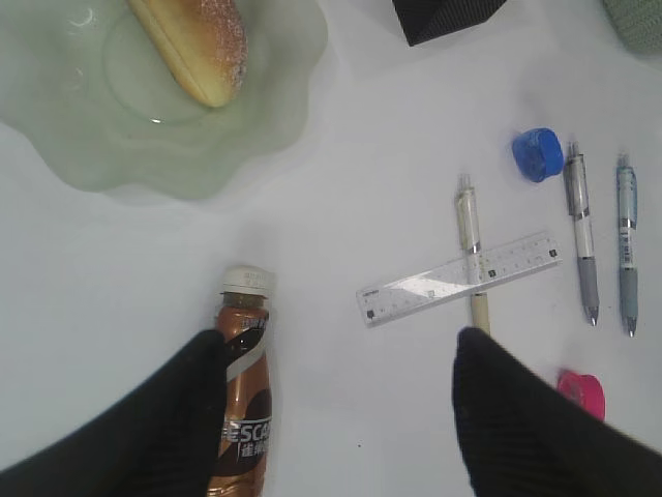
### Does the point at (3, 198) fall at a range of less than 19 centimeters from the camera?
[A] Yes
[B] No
[B] No

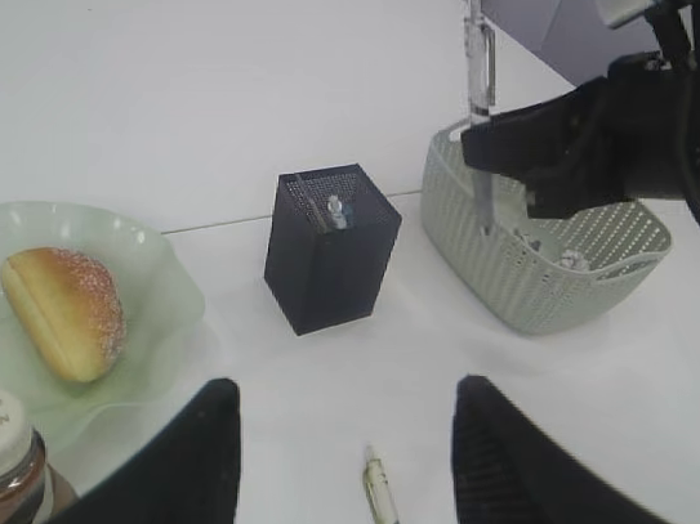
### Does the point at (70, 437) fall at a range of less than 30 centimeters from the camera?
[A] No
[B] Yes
[A] No

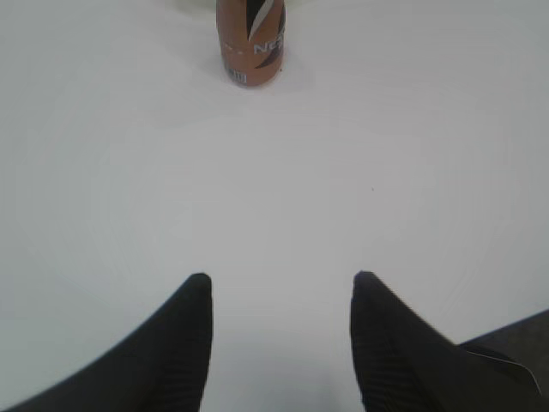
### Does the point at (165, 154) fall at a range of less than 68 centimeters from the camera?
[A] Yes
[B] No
[A] Yes

